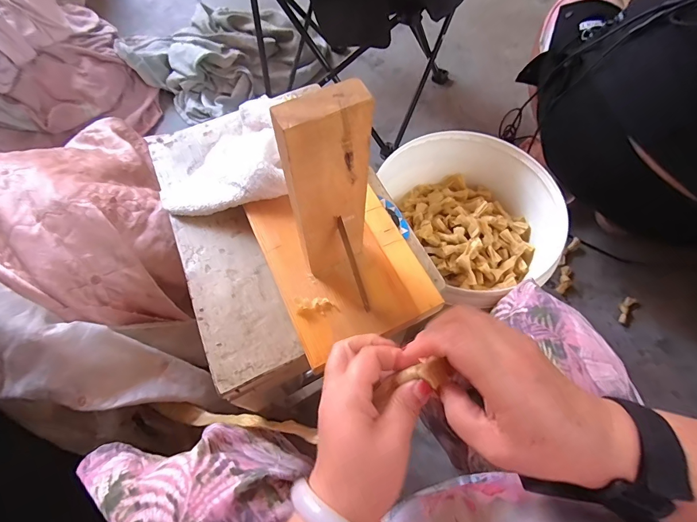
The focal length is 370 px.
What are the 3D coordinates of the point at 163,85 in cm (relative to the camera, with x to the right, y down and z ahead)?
(-54.8, -52.1, 111.1)

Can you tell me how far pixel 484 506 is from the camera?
29.5 cm

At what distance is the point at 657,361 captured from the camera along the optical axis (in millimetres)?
809

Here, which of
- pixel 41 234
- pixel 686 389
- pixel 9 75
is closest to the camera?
pixel 41 234

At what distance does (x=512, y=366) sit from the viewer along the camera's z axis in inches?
8.89

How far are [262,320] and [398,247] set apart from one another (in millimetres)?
158

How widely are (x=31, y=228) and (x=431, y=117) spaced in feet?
3.240

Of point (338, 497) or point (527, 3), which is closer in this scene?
point (338, 497)

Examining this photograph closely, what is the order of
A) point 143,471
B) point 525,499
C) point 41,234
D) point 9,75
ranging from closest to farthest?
point 525,499, point 143,471, point 41,234, point 9,75

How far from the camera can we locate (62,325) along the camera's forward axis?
0.451 metres

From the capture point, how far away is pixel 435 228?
2.148 feet

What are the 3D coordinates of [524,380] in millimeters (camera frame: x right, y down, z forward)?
(105, 71, 223)

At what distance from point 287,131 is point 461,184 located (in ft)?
1.814

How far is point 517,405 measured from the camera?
22.0cm

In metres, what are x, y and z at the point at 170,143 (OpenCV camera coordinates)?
(-0.235, -0.155, 0.494)

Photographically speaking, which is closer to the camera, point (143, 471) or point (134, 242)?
point (143, 471)

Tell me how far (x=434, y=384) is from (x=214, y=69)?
3.681 ft

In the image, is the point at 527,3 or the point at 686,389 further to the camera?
the point at 527,3

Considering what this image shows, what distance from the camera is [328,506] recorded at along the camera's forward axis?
0.228m

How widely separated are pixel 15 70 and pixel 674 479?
4.411ft

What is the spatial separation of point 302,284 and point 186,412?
11.57 inches

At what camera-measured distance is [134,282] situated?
506 millimetres

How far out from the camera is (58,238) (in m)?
0.474
